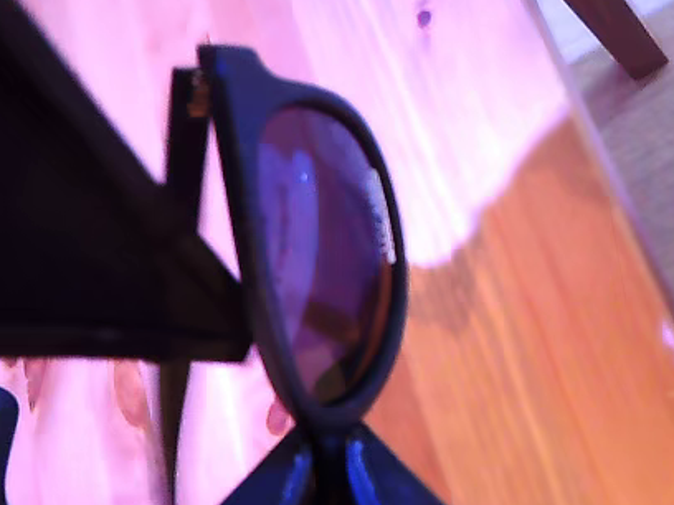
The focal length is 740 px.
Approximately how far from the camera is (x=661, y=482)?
218mm

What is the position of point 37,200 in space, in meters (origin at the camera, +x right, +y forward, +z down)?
(-0.045, 0.110, -0.008)

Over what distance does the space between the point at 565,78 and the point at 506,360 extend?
0.318 feet

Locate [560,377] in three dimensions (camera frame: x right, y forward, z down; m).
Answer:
(0.071, 0.239, 0.040)

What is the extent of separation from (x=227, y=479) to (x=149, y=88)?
0.198m

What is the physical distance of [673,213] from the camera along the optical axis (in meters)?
0.917

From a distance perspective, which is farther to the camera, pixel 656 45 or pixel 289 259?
pixel 656 45

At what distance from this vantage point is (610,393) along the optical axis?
230mm

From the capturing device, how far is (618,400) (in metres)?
0.228

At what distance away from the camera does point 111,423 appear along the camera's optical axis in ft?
1.191

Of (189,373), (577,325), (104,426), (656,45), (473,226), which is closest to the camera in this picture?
(577,325)

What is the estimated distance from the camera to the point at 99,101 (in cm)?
40.0

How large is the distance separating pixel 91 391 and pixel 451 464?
8.01 inches

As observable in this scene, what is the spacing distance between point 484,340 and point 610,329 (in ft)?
0.134

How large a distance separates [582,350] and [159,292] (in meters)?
0.154

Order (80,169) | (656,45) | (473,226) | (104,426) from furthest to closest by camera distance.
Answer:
(656,45) → (104,426) → (473,226) → (80,169)

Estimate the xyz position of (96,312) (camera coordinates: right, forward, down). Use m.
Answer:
(-0.039, 0.120, 0.010)

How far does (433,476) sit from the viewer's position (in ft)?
0.851

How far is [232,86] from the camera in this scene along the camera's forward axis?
0.117m

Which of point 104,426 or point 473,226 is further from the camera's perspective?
point 104,426

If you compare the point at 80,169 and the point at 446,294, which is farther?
the point at 446,294

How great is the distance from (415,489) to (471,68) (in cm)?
20.0

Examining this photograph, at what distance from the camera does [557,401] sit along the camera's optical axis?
0.238 meters
